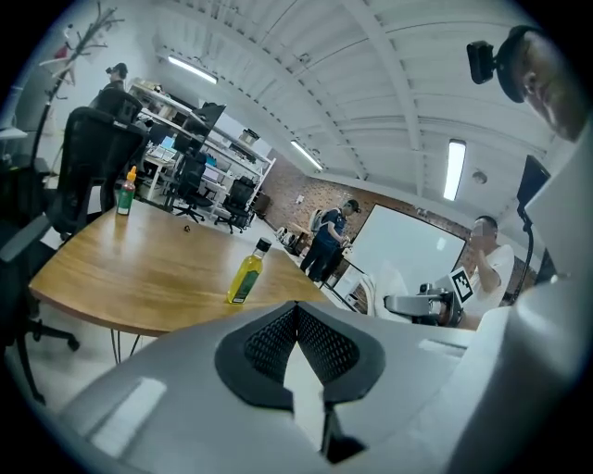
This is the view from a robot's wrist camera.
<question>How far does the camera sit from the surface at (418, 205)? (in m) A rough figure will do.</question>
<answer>2.4 metres.</answer>
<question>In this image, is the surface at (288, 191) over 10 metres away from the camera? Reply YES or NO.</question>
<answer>NO.</answer>
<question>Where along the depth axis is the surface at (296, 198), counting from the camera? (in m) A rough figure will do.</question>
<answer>5.1 metres.</answer>
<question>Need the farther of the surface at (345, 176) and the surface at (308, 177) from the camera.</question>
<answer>The surface at (308, 177).</answer>
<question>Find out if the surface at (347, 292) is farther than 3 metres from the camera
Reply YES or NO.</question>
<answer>NO.</answer>
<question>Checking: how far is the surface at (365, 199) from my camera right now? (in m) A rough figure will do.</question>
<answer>3.3 metres.</answer>
